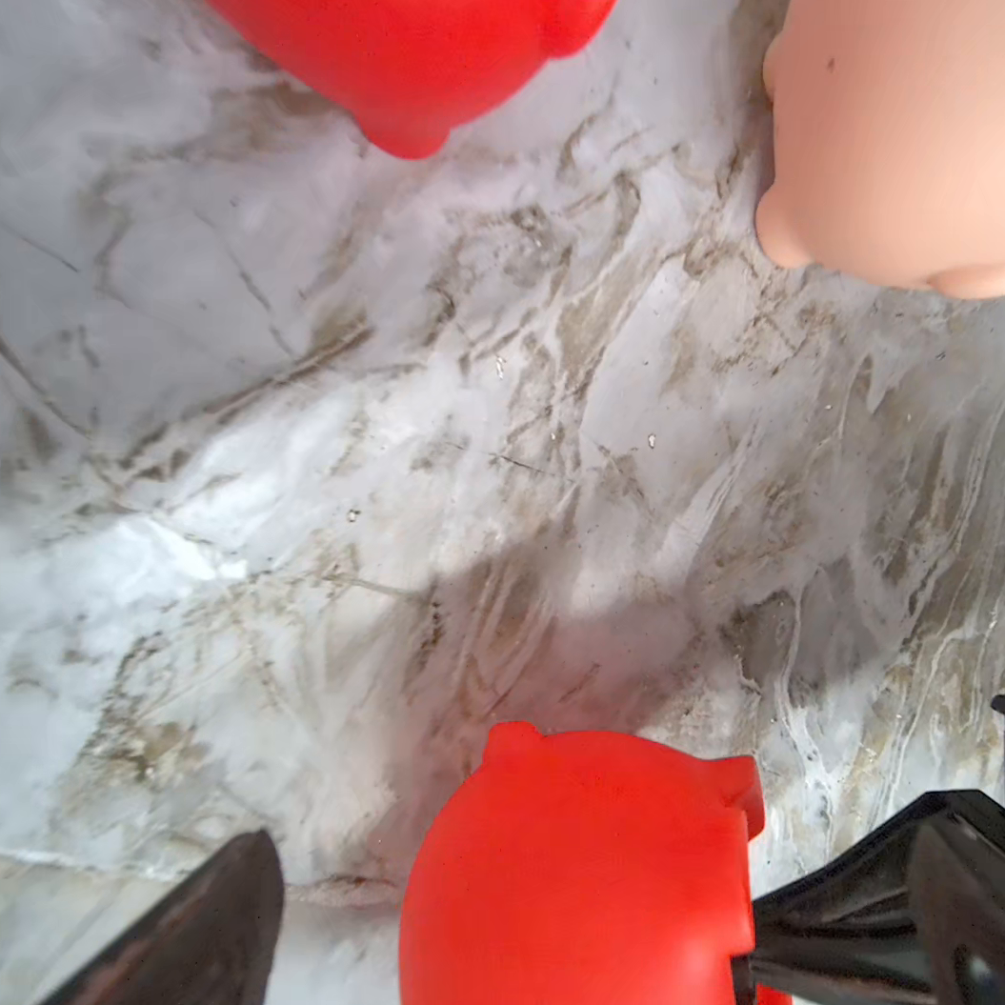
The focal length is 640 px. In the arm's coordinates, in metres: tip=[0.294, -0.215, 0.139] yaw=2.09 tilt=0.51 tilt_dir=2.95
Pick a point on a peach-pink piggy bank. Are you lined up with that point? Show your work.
Peach-pink piggy bank: pixel (975, 51)
Where the gripper would land: (469, 623)
Offset right in the image ~ 0.108 m
Offset up in the image ~ 0.142 m
Image right, in the arm's axes = (cos(yaw), sin(yaw)) = (cos(2.09), sin(2.09)) = (-0.496, 0.868)
Image up, in the arm's axes = (-sin(yaw), cos(yaw)) = (-0.868, -0.496)
Move = offset right * image right + offset up * image up = 0.108 * (-0.496, 0.868) + 0.142 * (-0.868, -0.496) = (-0.177, 0.023) m
Goal = tip + move = (0.294, -0.215) + (-0.177, 0.023) = (0.117, -0.192) m
Distance to move = sqrt((-0.177)**2 + 0.023**2) = 0.178 m
Lined up (within 0.02 m)? 0.178 >= 0.02, so no
